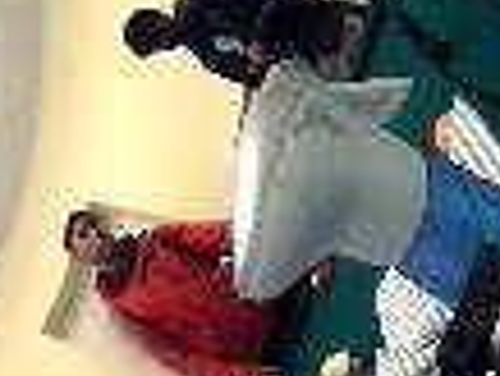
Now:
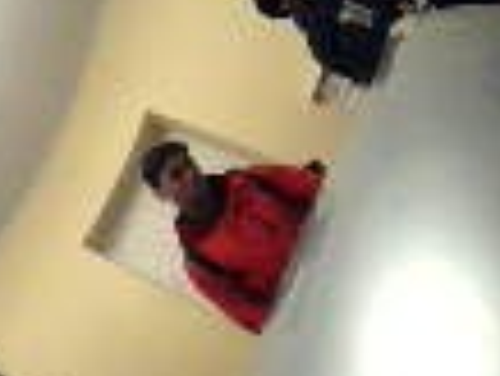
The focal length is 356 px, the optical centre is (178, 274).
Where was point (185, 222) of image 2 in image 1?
[103, 280]
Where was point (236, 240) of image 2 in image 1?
[148, 291]
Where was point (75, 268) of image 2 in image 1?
[34, 355]
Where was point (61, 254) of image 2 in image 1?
[21, 344]
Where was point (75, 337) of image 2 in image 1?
out of view
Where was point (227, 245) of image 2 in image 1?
[141, 297]
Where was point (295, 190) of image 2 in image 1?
[200, 245]
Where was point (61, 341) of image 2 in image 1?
out of view
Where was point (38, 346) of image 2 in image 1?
out of view
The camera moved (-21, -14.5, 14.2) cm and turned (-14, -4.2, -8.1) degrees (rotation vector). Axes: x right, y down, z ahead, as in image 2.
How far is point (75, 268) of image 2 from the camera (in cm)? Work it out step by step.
In image 1: (34, 355)
Lens distortion: too large to triangulate
Depth ≈ 306.9 cm
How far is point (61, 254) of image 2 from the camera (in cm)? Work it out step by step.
In image 1: (21, 344)
Lens distortion: too large to triangulate
Depth ≈ 311.9 cm
